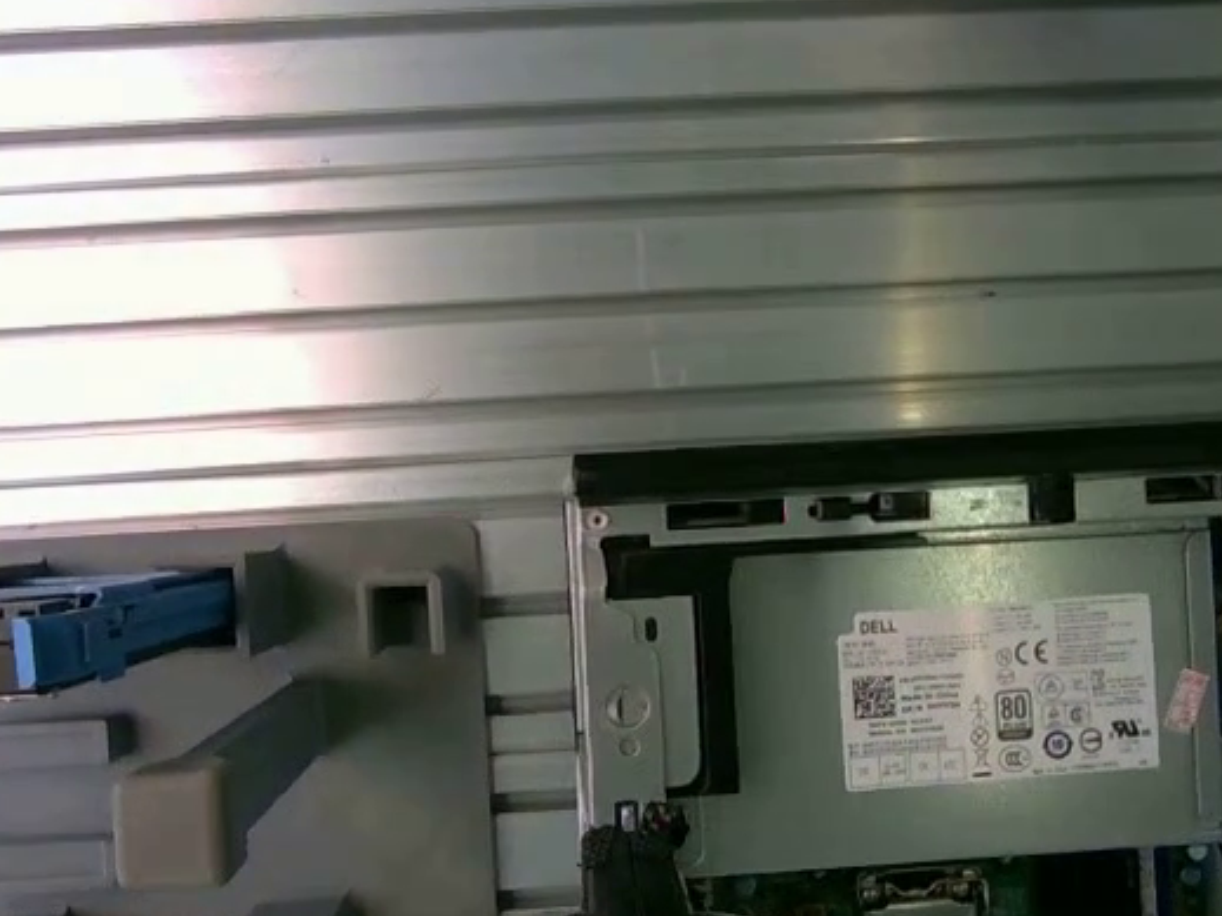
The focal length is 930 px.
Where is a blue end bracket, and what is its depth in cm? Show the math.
Position in the image: (137, 620)
Opposite edges: (116, 581), (131, 665)
Size in the image = sqrt((131 - 116)^2 + (665 - 581)^2) = 85 px
True size: about 2.4 cm
Distance = focal length * true size / size in the image = 930 * 2.4 / 85 = 26.3 cm
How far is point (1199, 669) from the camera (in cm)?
22.3
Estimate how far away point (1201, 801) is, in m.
0.22
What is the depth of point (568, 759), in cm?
37.6
